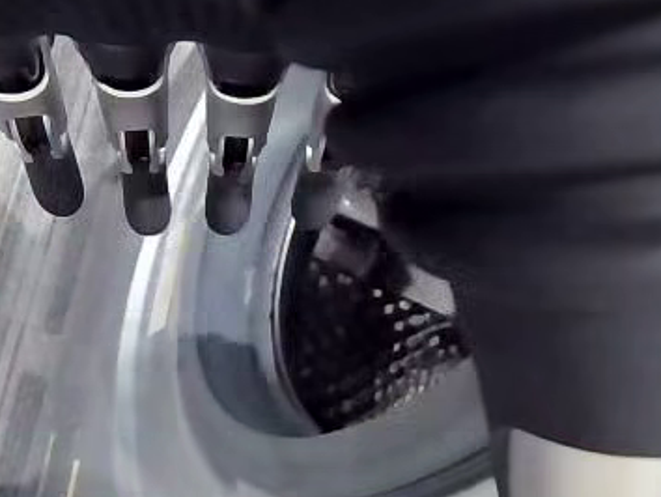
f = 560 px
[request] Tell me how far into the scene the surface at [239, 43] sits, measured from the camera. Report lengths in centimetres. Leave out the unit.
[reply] 7.7
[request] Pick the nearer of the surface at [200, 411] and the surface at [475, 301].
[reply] surface at [475, 301]
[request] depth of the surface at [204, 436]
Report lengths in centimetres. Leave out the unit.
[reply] 28.9
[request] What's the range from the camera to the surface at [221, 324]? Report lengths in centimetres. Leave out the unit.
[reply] 38.6
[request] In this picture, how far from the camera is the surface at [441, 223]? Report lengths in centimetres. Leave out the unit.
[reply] 6.7
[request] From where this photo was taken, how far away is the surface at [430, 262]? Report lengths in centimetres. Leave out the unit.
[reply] 7.0
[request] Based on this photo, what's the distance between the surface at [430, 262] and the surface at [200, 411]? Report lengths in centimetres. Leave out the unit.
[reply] 27.1
